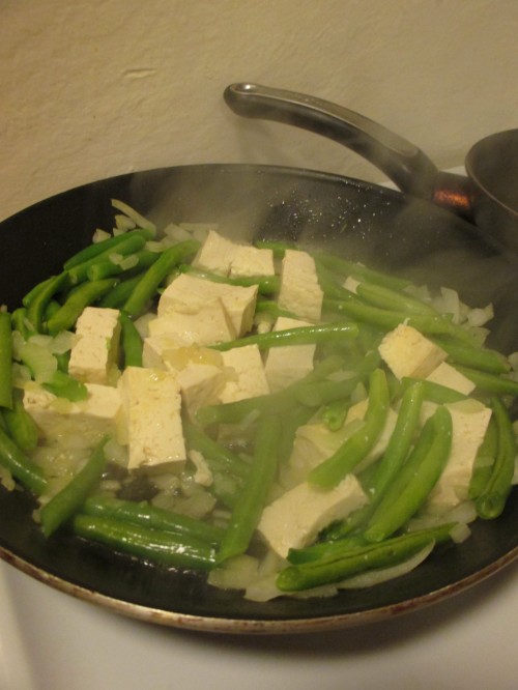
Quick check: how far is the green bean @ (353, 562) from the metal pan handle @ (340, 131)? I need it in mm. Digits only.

279

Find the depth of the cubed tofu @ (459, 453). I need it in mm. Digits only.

471

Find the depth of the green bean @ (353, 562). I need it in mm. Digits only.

426

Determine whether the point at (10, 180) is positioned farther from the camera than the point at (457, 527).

Yes

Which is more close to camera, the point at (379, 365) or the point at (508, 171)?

point at (379, 365)

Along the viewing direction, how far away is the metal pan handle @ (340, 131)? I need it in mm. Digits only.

594

